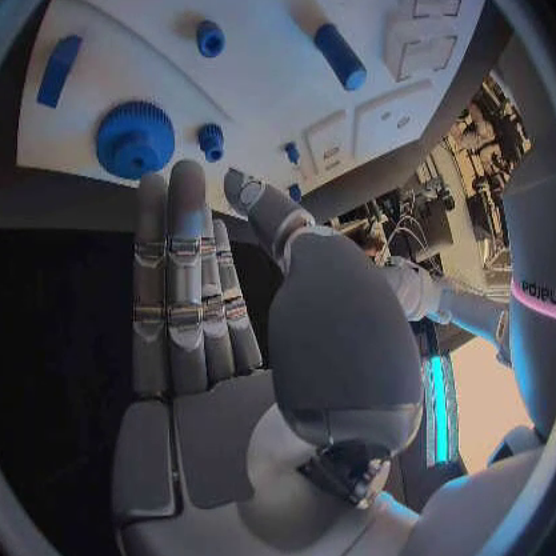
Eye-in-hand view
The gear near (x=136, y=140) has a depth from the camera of 8.2 cm.
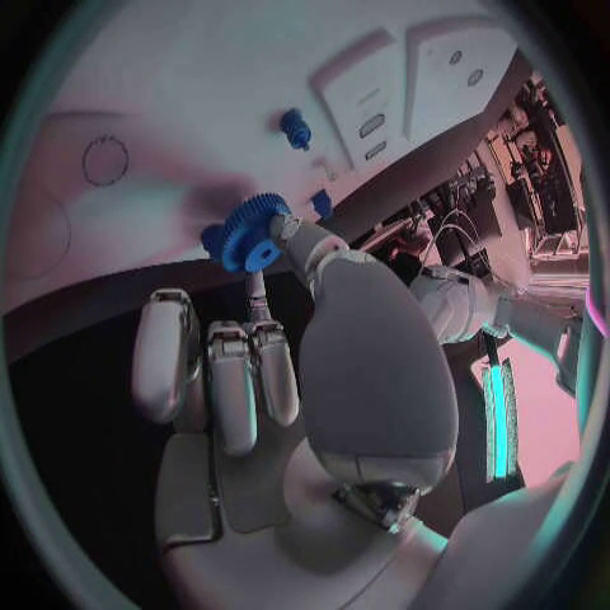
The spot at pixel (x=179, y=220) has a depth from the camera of 10.3 cm.
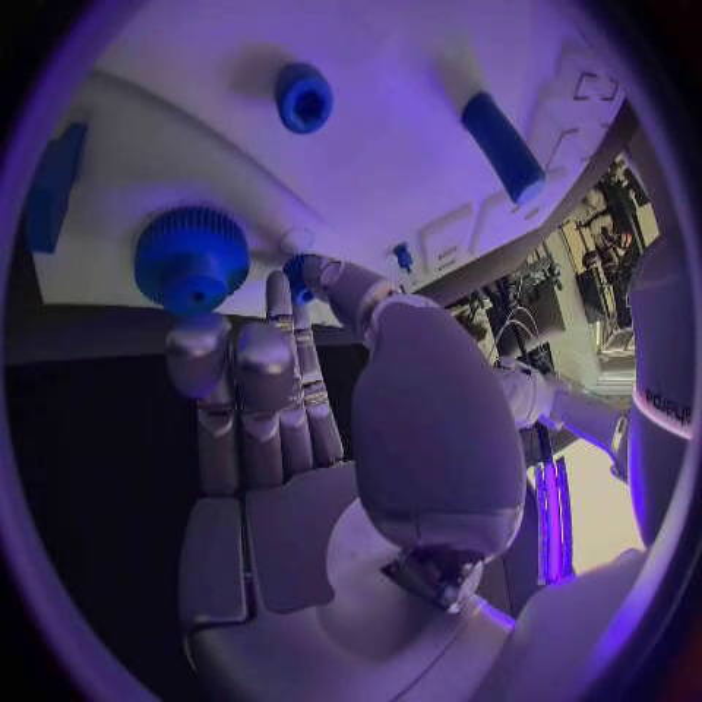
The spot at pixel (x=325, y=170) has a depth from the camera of 7.0 cm.
